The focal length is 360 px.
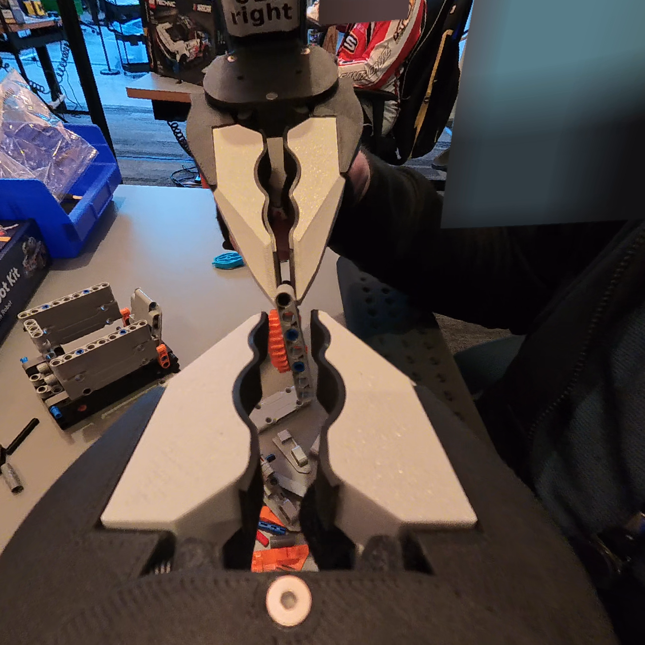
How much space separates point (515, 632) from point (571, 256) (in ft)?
1.202

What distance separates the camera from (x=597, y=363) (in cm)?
26.1

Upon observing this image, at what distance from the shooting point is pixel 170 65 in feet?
5.138

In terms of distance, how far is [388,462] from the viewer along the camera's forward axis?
7.3cm

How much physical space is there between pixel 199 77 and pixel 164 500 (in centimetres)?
183.5

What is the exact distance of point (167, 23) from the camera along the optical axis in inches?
58.04

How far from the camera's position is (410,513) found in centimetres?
6.3

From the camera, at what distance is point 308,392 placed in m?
0.177

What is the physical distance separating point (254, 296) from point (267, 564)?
0.286 m

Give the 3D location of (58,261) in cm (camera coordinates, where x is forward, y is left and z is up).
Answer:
(43.4, 33.7, 7.4)

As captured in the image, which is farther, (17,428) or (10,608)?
(17,428)

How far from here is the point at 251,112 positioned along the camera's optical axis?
0.192 m

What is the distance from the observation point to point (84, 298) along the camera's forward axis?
0.943 feet

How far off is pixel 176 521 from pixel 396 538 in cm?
3.9

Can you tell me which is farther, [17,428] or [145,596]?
[17,428]

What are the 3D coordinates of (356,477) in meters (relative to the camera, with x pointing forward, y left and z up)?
(0.069, -0.006, -0.031)

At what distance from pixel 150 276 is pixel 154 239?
92mm

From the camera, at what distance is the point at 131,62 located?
4.649 m

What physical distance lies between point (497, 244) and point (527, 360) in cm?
11.0

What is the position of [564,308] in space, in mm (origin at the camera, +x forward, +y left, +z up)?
(293, -182, 8)
